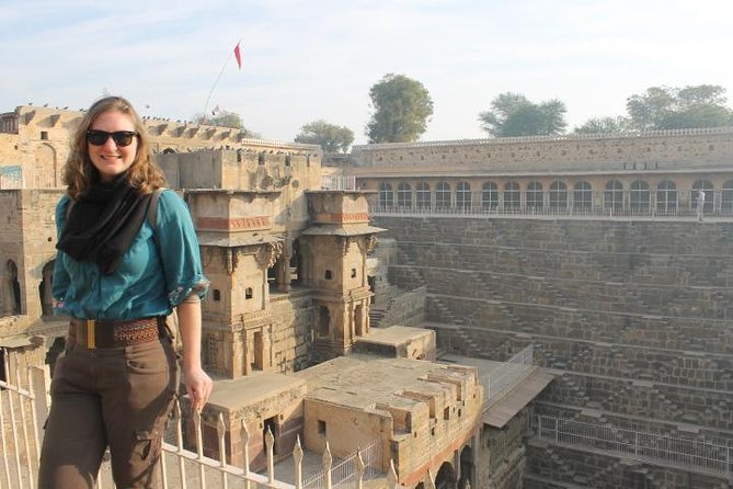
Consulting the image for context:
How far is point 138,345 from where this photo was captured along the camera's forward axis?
2945mm

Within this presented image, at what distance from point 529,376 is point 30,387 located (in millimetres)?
16488

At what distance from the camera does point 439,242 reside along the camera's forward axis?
2505 centimetres

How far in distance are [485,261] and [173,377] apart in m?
21.1

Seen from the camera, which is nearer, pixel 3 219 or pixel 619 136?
pixel 3 219

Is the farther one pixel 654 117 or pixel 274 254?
pixel 654 117

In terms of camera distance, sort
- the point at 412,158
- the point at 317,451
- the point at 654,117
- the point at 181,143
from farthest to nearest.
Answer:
the point at 654,117, the point at 412,158, the point at 181,143, the point at 317,451

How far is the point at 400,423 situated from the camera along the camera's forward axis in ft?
42.8

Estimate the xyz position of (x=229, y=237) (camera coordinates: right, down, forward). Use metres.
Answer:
(-3.15, -0.16, 14.88)

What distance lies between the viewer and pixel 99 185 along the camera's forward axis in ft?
9.89

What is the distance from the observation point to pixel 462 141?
107 feet

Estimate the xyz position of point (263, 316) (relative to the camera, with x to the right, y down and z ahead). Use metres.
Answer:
(-2.50, 1.74, 15.69)

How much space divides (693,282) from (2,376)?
63.0 ft

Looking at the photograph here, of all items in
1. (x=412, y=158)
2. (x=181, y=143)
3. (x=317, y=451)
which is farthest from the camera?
(x=412, y=158)

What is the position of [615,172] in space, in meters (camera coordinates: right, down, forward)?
(10.30, -2.97, 26.80)

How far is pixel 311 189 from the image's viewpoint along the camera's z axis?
19.0 m

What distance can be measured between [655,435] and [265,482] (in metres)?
16.1

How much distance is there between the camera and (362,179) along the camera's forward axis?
1303 inches

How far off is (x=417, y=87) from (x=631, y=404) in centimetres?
3282

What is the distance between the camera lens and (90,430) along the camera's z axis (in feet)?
9.71

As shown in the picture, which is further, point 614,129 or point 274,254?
point 614,129

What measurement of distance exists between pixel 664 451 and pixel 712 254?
7398mm

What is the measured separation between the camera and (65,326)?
15148 millimetres
